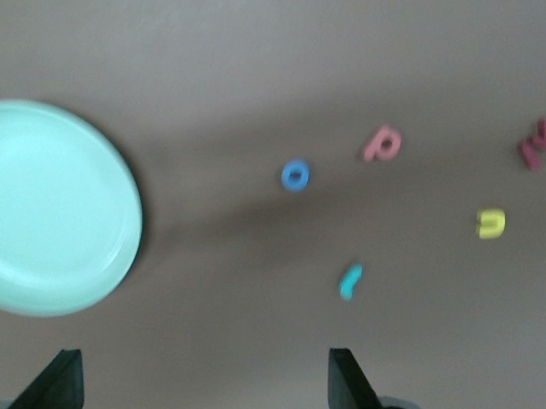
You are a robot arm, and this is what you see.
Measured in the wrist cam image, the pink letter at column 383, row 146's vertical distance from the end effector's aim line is nine centimetres up.
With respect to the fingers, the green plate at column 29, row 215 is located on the left.
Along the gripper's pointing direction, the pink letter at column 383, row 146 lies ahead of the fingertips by twenty-two centimetres.
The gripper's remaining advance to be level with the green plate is twenty-three centimetres.
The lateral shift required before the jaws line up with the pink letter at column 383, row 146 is fifteen centimetres to the right.
